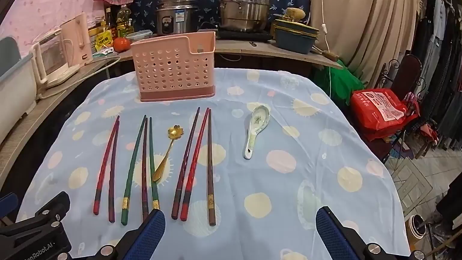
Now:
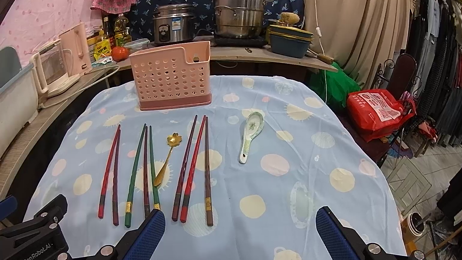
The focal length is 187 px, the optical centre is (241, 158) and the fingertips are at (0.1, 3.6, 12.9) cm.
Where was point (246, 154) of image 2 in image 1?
[251, 149]
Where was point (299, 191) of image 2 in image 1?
[307, 190]
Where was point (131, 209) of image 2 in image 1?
[128, 205]
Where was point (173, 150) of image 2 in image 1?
[174, 143]
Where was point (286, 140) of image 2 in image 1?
[293, 136]
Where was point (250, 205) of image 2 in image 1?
[256, 204]
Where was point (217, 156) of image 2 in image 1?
[221, 150]
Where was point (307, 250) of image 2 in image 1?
[315, 253]
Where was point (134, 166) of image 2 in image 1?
[132, 159]
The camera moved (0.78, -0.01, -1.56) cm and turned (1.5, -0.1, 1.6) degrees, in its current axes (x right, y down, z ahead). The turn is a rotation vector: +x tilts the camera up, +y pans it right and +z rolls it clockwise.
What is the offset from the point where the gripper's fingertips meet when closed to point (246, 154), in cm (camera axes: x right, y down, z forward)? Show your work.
In image 1: (251, 149)
Lens distortion: small
Without the rotation = (251, 149) rotated by (-1.5, 0.1, -1.6) degrees = (251, 154)
Shift in x = 251 - 246 = 5 px, too small to triangulate
Estimated depth ≈ 30.8 cm
Right of the camera = (x - centre x) · depth / focal length = (246 - 241) · 30.8 / 187 = 0.8 cm
Down from the camera = (y - centre y) · depth / focal length = (154 - 158) · 30.8 / 187 = -0.7 cm
From the fingertips = (right, down, depth) - fingertips = (0.8, -0.7, 30.8) - (0.1, 3.6, 12.9) = (0.7, -4.3, 17.9) cm
Between the fingers? no
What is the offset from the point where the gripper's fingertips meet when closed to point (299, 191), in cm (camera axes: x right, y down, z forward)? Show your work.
In image 1: (307, 190)
Lens distortion: small
Without the rotation = (307, 190) rotated by (-1.5, 0.1, -1.6) degrees = (309, 193)
Shift in x = 309 - 299 = 10 px
Pixels from centre = 309 - 241 = 68 px
Depth = (focal length · move right - pixels from centre · move ahead) / shift = (187 · 0.78 - 68 · (-1.56)) / 10 = (145.86 - (-106.08)) / 10 = 251.94 / 10 = 25.2 cm
Right of the camera ≈ 8.2 cm
Down from the camera ≈ 4.6 cm
From the fingertips = (right, down, depth) - fingertips = (8.2, 4.6, 25.2) - (0.1, 3.6, 12.9) = (8.1, 1.0, 12.3) cm
Between the fingers? no
